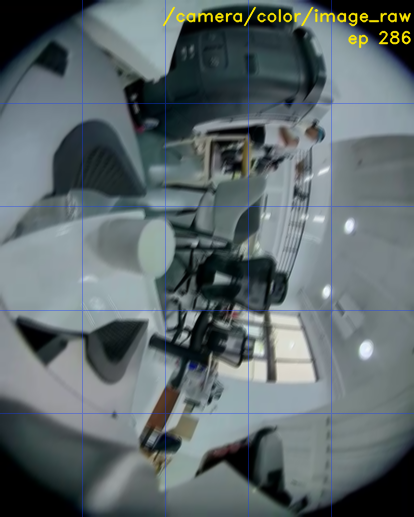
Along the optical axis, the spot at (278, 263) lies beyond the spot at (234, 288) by 4.05m.
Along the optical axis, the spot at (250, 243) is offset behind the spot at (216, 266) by 4.61m.
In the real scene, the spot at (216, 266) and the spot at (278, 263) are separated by 5.17m, point to point.
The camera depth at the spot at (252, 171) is 2.50m.
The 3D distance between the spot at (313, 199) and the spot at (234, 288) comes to 6.68m.
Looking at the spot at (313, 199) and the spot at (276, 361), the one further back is the spot at (313, 199).
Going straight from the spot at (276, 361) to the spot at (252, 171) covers 5.73m.
